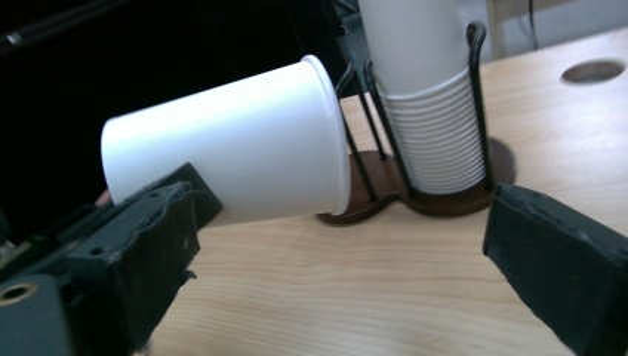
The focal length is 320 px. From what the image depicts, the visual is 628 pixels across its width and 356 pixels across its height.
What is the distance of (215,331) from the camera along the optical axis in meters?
0.29

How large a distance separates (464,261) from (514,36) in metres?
1.48

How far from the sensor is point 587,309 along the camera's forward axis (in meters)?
0.06

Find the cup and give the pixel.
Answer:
(230, 156)

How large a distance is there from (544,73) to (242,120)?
39.8cm

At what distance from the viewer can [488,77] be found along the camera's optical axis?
1.362ft

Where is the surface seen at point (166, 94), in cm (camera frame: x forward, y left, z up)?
(122.8, 56.1, 31.9)

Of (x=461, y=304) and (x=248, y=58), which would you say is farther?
(x=248, y=58)

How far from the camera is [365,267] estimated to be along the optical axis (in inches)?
10.79

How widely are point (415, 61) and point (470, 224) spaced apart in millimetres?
137

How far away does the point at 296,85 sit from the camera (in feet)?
0.43

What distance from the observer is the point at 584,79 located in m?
0.33

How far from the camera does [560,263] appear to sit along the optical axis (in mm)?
66

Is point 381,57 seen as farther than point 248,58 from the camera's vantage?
No

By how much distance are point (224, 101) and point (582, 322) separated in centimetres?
12.6

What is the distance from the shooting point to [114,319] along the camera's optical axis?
0.06 m

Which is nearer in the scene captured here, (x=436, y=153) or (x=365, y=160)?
(x=436, y=153)

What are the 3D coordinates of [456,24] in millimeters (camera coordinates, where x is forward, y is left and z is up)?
(216, -97, 103)
